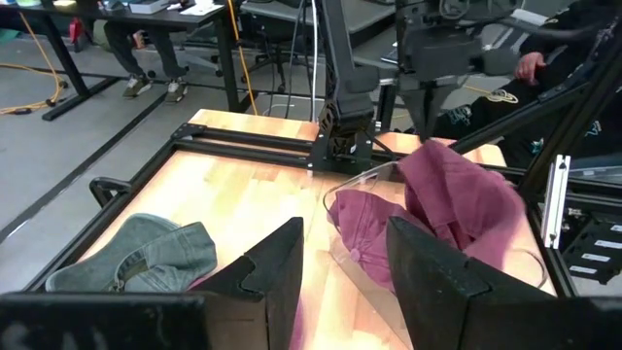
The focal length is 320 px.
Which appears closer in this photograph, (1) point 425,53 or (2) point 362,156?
(1) point 425,53

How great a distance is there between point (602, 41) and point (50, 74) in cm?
418.0

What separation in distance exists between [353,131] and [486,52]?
27.8cm

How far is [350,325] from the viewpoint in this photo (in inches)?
16.59

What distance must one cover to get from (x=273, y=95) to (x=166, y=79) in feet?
3.73

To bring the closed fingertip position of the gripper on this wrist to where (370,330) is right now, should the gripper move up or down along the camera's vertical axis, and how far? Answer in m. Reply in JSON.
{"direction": "down", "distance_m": 0.183}

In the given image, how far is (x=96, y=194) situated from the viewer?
59.3 cm

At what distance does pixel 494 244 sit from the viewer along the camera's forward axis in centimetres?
29.8

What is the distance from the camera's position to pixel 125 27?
8.437ft

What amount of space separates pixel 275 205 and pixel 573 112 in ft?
1.65

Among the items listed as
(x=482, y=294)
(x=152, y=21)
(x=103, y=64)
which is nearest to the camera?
(x=482, y=294)

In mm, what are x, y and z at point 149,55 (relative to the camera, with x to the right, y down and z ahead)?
(-1731, -1287, 3286)

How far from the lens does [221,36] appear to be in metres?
2.21

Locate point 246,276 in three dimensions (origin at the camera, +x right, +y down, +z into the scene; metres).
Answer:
(-0.014, 0.020, 0.064)

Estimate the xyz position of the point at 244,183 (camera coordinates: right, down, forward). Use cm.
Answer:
(-13.9, 1.0, 63.4)

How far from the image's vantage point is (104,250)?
1.563 feet

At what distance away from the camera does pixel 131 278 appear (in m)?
0.43

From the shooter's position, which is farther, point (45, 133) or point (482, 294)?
point (45, 133)

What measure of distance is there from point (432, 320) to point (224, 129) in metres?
0.73

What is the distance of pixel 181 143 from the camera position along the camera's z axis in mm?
710

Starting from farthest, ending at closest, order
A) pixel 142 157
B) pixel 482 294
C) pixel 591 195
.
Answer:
pixel 142 157 → pixel 591 195 → pixel 482 294

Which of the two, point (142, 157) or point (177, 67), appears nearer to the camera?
point (142, 157)

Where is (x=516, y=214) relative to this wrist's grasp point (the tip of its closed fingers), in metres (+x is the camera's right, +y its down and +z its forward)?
(0.183, 0.015, 0.187)

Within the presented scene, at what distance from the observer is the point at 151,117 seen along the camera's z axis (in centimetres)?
259.8

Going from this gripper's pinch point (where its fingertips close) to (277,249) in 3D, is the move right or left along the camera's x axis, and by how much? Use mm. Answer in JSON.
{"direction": "left", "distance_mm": 19}

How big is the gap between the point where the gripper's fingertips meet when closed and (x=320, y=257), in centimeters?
40.8

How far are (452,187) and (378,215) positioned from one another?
0.366 feet
